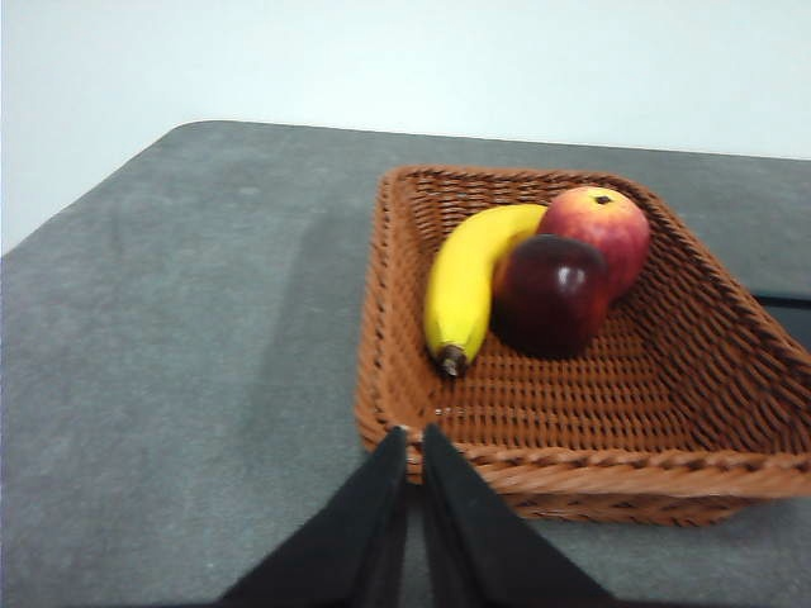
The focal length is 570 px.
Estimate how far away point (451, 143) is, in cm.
70.8
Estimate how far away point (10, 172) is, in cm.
72.2
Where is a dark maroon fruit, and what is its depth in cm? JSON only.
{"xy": [551, 295], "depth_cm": 30.7}
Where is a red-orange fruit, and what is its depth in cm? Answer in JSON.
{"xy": [596, 222], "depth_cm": 34.1}
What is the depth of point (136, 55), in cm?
66.6
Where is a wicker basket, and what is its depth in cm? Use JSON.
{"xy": [710, 394], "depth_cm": 28.8}
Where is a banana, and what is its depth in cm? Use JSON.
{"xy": [463, 285], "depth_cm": 31.9}
